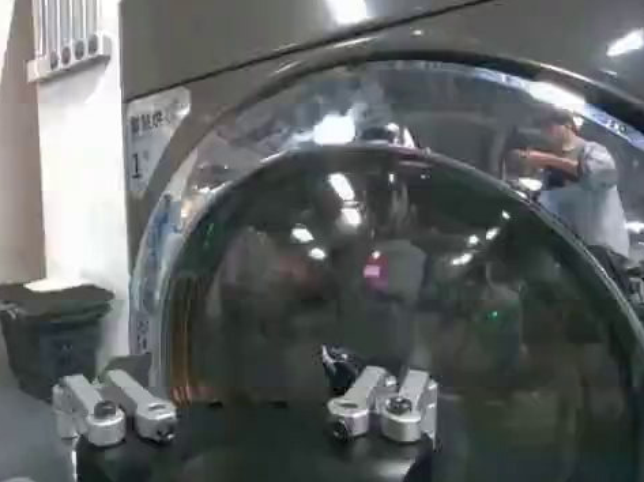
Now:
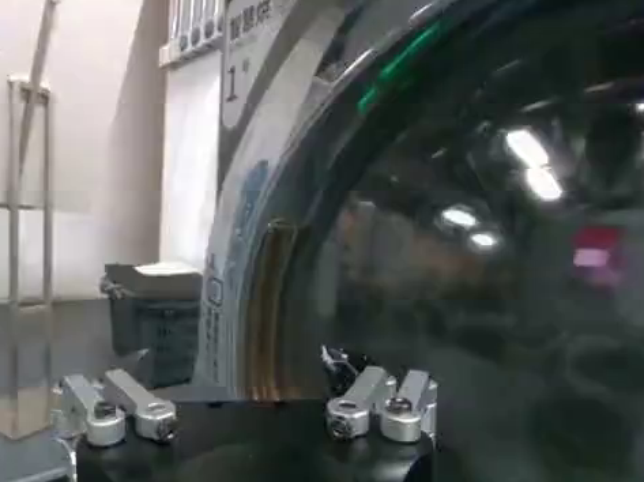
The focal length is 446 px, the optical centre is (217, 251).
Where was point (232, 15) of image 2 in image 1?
[131, 114]
